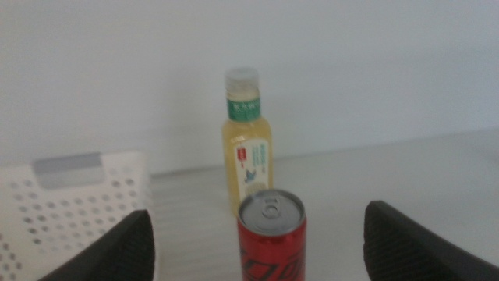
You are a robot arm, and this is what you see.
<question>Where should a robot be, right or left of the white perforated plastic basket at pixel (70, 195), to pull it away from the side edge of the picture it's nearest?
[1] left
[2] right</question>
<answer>2</answer>
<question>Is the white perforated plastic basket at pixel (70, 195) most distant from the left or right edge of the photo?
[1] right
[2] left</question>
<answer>1</answer>
